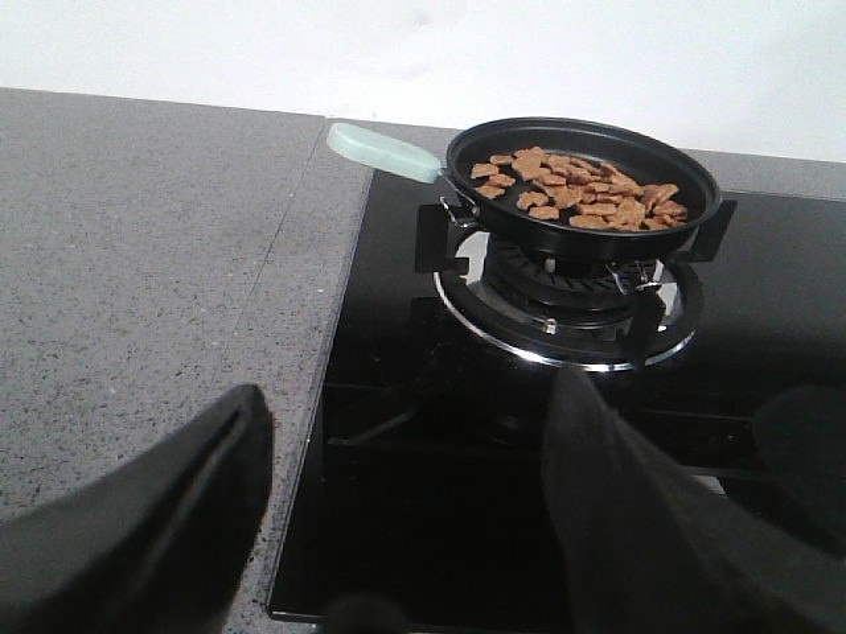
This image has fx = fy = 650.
What are the camera-frame x, y, z coordinates of the pale green handle, in centimetres? The axes are x right, y down, z forward.
[-2.4, -7.1, 33.5]
